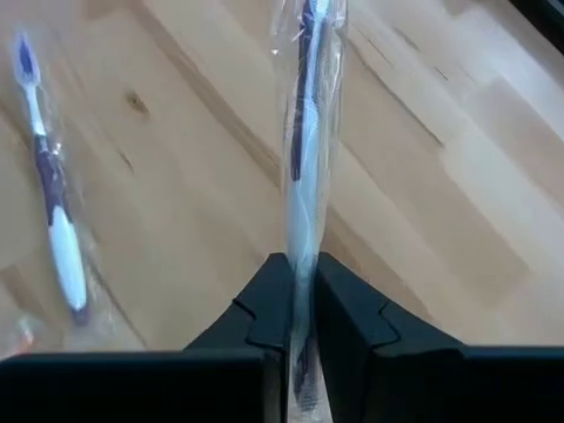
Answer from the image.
Operator: Estimate the distance from the camera to the wrapped toothbrush at (302, 165). Roughly is fine. Reply in plain English.
Robot: The camera depth at the wrapped toothbrush at (302, 165) is 108 mm.
Operator: Please tell me the depth of point (390, 338) as seen from the camera. Roughly is fine. Reply in plain English.
Robot: Seen from the camera, point (390, 338) lies at a depth of 62 mm.
Operator: Who's closer to the camera, point (535, 167) or point (74, 347)? Reply in plain English.
Robot: From the camera's viewpoint, the closer of point (535, 167) and point (74, 347) is point (74, 347).
